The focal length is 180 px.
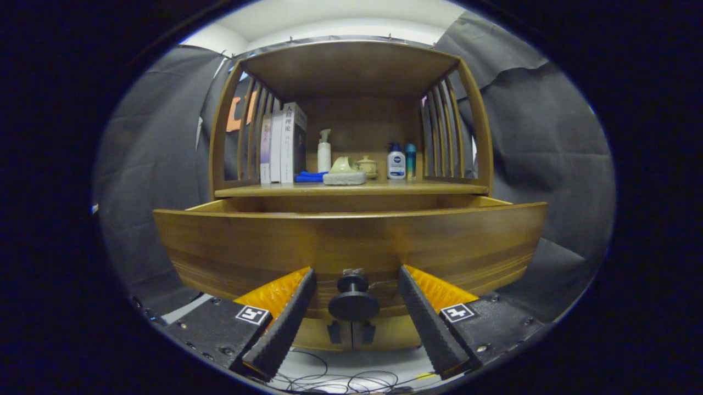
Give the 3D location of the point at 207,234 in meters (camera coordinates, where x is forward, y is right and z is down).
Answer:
(0.128, -0.152, 0.040)

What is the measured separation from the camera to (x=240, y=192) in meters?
0.264

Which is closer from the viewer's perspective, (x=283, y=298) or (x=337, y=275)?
(x=283, y=298)

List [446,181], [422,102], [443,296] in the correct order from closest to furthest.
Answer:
[443,296] < [446,181] < [422,102]

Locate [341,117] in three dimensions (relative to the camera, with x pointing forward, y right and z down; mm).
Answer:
(573, -53, -345)

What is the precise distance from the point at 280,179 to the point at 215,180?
209mm

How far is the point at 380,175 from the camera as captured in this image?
24.05 inches

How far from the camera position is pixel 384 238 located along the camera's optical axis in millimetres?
135

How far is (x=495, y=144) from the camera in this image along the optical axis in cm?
64.7

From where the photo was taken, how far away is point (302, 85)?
1.440 ft

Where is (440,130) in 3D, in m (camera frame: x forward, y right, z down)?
(0.435, 0.245, -0.231)

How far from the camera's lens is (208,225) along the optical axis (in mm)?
127

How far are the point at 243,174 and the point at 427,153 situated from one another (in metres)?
0.576

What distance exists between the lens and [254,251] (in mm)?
133

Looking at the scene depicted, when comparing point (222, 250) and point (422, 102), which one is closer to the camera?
point (222, 250)

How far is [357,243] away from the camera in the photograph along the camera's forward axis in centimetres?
13.5

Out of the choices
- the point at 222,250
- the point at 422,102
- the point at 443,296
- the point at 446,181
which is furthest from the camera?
the point at 422,102

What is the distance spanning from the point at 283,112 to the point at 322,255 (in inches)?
18.69

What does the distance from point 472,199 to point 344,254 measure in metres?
0.275

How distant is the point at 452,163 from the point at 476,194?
0.159 metres

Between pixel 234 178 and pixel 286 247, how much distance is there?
100.9cm

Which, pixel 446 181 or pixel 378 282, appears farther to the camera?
pixel 446 181

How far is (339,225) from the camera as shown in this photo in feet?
0.432
